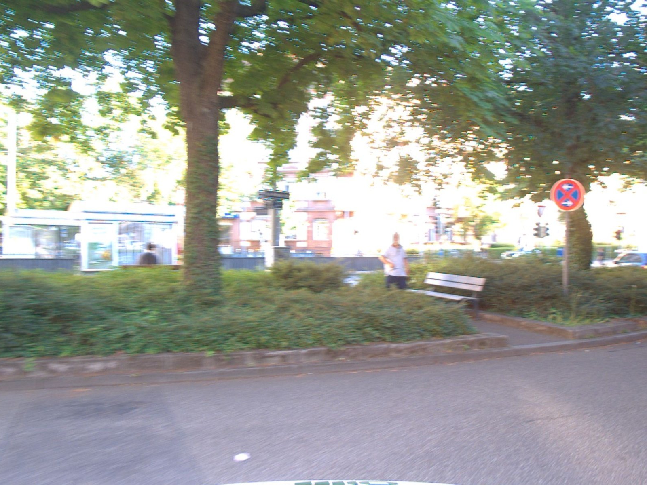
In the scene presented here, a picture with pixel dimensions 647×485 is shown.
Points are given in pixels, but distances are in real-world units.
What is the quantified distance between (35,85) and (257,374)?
9.54 meters

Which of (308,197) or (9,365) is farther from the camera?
(308,197)

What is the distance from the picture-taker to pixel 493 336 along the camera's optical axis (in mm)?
9857

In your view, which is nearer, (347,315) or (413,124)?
(347,315)

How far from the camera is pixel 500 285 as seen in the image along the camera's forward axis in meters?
13.6

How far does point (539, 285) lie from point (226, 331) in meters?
7.20

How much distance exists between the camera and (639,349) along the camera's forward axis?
10.1 m

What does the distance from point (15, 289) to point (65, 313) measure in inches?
25.7

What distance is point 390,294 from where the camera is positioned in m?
11.3

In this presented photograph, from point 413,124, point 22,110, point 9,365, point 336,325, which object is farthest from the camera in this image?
point 413,124

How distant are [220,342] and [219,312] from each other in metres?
0.94

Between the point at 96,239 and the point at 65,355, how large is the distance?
18661 millimetres

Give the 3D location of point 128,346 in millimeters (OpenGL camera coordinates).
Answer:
(-2395, -1225, -7994)

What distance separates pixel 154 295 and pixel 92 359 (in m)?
2.41

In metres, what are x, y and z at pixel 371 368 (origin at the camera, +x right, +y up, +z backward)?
(0.62, -1.57, -8.51)

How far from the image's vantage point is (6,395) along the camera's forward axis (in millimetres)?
6892

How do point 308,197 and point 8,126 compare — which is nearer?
point 8,126

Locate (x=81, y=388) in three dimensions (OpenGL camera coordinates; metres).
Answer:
(-2.62, -1.51, -7.04)

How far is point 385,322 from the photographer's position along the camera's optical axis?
30.4ft

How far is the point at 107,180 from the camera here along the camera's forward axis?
44.7 m

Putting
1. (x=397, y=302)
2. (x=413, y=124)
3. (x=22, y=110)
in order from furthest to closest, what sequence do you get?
1. (x=413, y=124)
2. (x=22, y=110)
3. (x=397, y=302)

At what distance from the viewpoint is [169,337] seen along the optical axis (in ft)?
26.4

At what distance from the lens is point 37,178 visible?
42680mm
